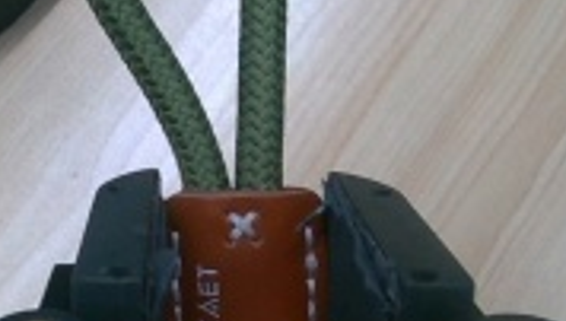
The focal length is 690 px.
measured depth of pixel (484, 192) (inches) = 11
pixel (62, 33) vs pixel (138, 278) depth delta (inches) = 7
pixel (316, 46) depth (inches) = 11
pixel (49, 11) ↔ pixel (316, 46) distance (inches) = 4
